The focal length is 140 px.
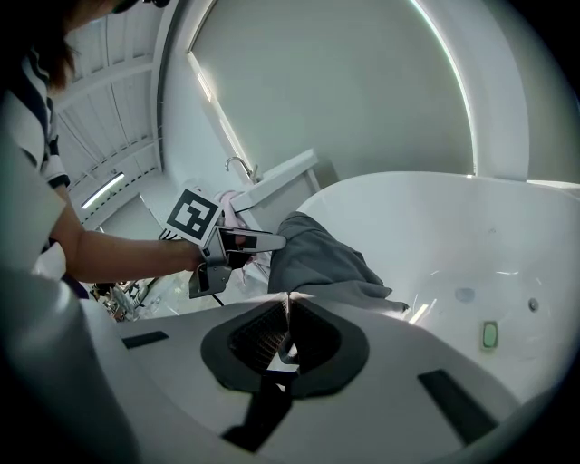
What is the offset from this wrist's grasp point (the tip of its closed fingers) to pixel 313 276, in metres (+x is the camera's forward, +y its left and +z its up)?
(0.097, -0.040, -0.022)

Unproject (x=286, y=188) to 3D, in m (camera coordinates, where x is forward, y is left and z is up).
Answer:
(0.579, 0.022, 0.171)

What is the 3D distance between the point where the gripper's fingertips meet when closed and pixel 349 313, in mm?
55

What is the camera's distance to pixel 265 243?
0.23 metres

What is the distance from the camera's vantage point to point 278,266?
23.4 centimetres

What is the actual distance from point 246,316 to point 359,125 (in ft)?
2.79

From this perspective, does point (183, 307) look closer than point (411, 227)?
No

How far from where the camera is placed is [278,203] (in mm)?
534

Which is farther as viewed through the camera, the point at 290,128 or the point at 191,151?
the point at 191,151

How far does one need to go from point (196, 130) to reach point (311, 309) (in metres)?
1.81

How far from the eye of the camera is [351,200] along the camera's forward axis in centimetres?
48.7

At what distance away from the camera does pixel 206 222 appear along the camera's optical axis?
16.0cm

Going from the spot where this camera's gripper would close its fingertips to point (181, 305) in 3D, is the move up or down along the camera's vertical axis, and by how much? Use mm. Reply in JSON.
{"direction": "down", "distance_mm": 1006}

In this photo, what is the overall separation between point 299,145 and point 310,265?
2.781 ft

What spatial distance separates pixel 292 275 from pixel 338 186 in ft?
1.32

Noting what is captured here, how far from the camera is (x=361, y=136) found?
0.60 metres

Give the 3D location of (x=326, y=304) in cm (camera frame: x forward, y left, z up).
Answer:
(8.4, -2.4, -5.1)

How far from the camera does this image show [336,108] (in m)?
0.56

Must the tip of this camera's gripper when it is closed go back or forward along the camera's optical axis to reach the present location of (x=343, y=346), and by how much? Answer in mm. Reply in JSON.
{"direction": "back", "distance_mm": 62}

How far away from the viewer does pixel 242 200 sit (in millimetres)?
417

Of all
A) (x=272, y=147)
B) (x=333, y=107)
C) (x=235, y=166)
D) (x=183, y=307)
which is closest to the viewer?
(x=333, y=107)

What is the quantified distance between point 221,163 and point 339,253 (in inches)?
54.31

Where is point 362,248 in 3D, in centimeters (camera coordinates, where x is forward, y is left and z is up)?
(48.1, -26.5, -7.7)

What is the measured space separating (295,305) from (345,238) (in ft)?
1.39

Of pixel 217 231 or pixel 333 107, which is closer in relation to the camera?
pixel 217 231

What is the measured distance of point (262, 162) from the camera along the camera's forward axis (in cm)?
108.9

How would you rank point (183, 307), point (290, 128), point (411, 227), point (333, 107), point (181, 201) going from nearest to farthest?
point (181, 201) < point (411, 227) < point (333, 107) < point (290, 128) < point (183, 307)
